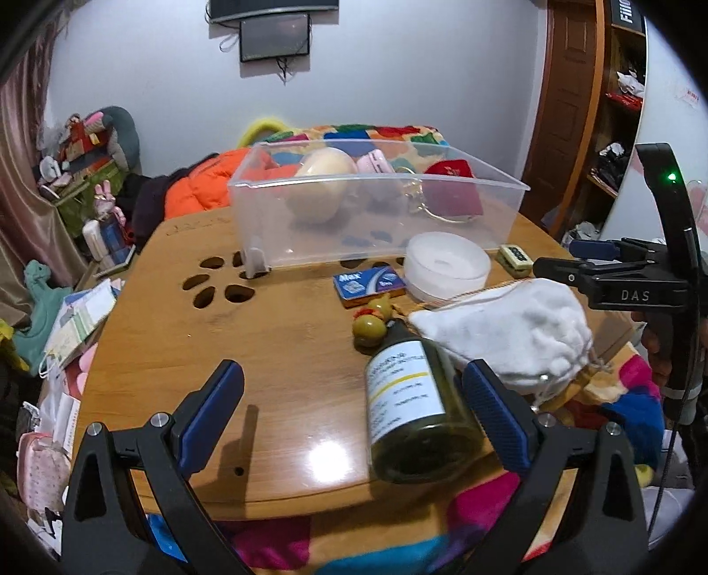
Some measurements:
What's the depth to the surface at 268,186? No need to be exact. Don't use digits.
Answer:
One hundred sixty-five millimetres
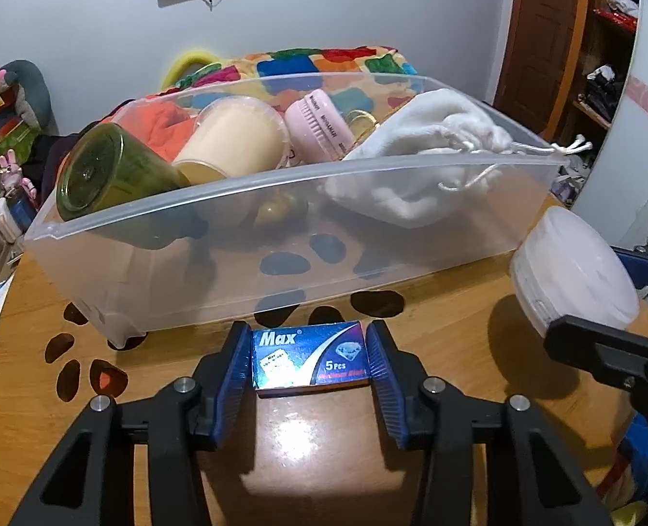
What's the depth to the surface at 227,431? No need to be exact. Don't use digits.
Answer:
Seventy-three millimetres
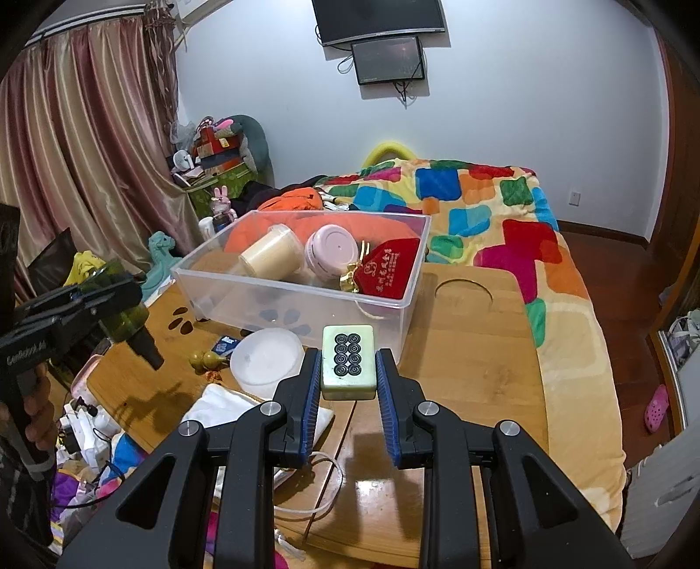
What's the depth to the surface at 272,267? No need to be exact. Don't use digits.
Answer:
Three hundred seven millimetres
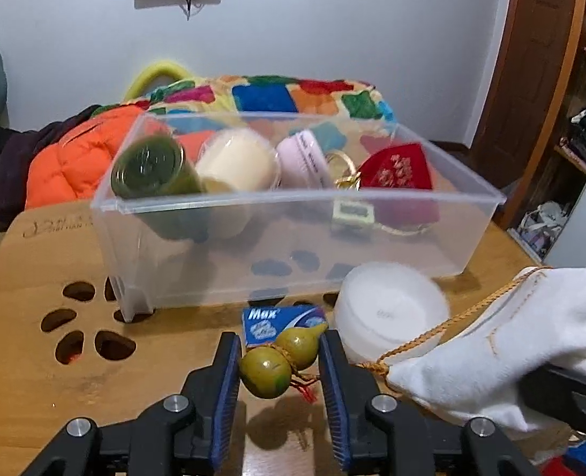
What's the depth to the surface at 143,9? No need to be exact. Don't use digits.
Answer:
One thousand one hundred eighty-three millimetres
